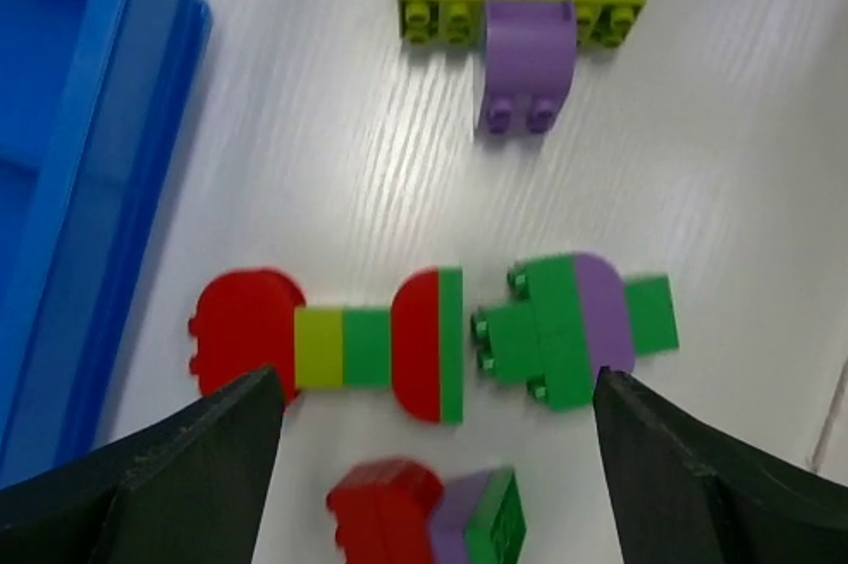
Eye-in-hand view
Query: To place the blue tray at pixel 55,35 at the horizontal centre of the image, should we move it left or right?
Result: Right
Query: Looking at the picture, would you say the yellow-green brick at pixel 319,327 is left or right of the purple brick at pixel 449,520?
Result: Left
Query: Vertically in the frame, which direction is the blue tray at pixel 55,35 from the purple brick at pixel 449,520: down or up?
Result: Up
